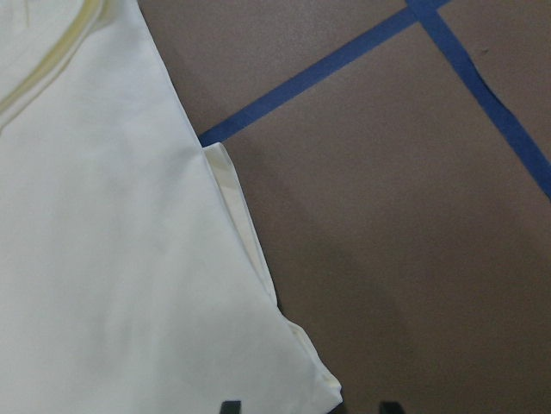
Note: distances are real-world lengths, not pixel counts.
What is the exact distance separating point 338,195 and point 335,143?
0.089 feet

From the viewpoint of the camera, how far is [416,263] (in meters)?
0.190

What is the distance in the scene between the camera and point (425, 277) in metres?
0.188

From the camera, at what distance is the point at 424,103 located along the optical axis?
199 millimetres

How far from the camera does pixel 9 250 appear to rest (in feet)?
0.755

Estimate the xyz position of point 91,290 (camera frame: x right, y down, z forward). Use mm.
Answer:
(-99, 45, 213)

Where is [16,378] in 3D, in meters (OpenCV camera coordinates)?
(-0.144, 0.095, 0.219)

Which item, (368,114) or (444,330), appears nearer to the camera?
(444,330)

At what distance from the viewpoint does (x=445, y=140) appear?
19.5cm

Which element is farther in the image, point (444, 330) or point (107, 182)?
point (107, 182)

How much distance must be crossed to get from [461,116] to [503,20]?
0.054m

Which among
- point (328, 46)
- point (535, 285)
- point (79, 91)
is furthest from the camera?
point (79, 91)

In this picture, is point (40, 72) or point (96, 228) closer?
point (96, 228)

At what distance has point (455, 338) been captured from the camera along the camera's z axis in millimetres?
182

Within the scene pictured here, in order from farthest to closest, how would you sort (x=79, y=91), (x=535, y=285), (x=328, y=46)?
(x=79, y=91) > (x=328, y=46) > (x=535, y=285)

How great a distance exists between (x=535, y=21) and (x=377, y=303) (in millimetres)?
159

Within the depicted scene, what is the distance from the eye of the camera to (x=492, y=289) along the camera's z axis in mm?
182

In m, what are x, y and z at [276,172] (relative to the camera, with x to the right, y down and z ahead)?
(0.000, -0.017, 0.209)

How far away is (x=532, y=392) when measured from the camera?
0.570 feet

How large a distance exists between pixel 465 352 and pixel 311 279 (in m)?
0.077

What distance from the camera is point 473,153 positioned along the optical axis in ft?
0.629

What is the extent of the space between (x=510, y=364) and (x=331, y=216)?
0.104 meters

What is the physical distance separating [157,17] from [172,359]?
0.633 feet
